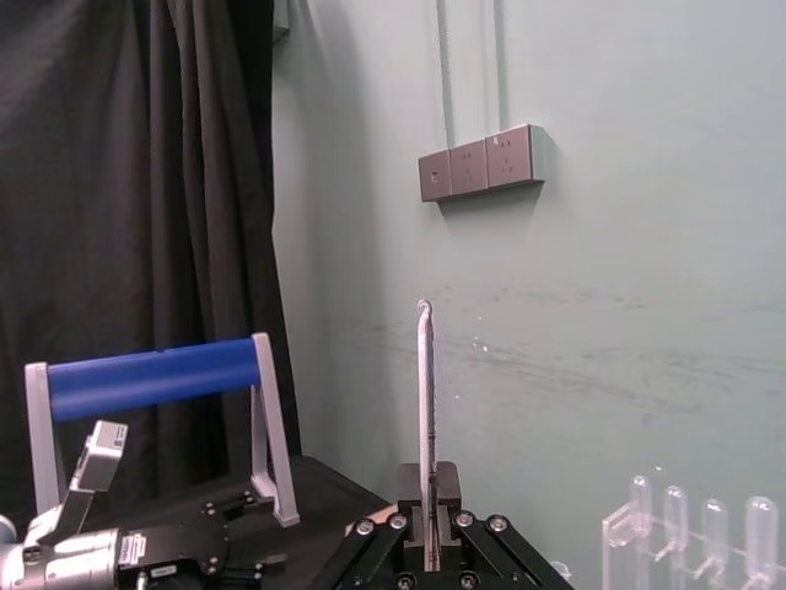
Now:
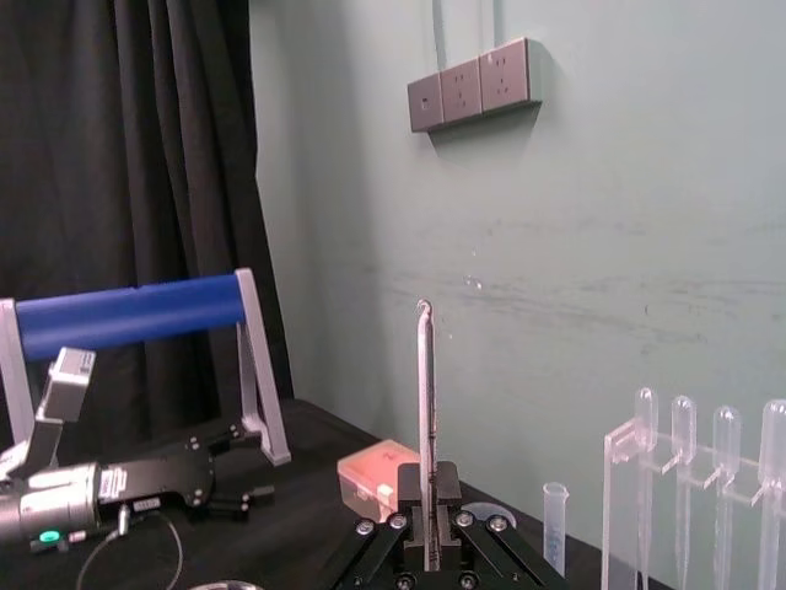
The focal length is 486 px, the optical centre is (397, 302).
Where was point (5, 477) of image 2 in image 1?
[35, 544]
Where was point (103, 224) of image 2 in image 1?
[125, 279]
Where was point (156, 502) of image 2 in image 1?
[172, 569]
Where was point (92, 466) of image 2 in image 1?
[114, 532]
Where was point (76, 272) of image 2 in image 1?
[96, 324]
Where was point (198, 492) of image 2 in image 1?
[213, 560]
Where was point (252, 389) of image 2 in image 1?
[263, 448]
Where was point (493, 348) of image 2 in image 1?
[498, 410]
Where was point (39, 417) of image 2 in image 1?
[73, 487]
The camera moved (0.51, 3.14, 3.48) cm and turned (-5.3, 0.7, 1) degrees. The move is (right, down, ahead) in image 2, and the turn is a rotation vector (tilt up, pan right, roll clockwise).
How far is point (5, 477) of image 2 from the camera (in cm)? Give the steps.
Match in image 1: (35, 544)
Lens distortion: small
Corrected for the turn = (35, 544) rotated by (5.3, -0.7, -1) degrees = (45, 498)
Shift in x = 45 - 5 = 40 px
Pixels from centre = 45 - 397 = -352 px
Depth = (focal length × move right - pixels from centre × move ahead) / shift = (486 × 0.51 - (-352) × 3.48) / 40 = (247.86 - (-1224.96)) / 40 = 1472.82 / 40 = 36.8 cm
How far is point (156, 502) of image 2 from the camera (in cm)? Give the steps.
Match in image 1: (172, 569)
Lens distortion: small
Corrected for the turn = (172, 569) rotated by (5.3, -0.7, -1) degrees = (179, 518)
Shift in x = 179 - 156 = 23 px
Pixels from centre = 179 - 397 = -218 px
Depth = (focal length × move right - pixels from centre × move ahead) / shift = (486 × 0.51 - (-218) × 3.48) / 23 = (247.86 - (-758.64)) / 23 = 1006.5 / 23 = 43.8 cm
